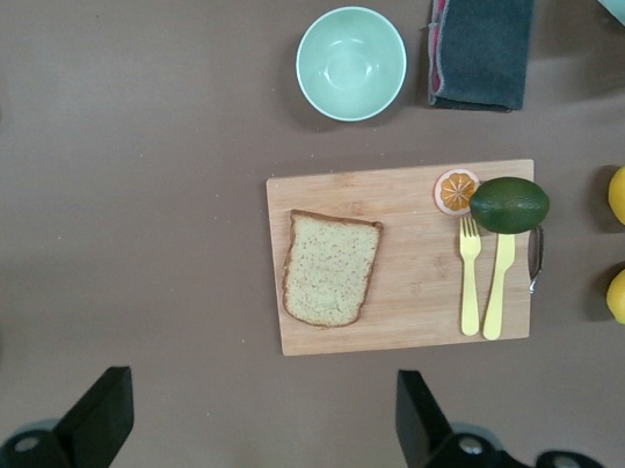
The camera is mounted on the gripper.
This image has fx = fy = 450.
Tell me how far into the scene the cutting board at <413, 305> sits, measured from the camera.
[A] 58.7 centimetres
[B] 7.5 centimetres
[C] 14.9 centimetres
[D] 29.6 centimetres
A
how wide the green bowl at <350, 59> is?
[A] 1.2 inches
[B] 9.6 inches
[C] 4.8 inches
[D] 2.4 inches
C
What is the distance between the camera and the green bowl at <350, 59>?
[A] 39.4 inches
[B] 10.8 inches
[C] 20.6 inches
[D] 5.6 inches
C
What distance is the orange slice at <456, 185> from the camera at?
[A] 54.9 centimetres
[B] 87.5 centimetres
A
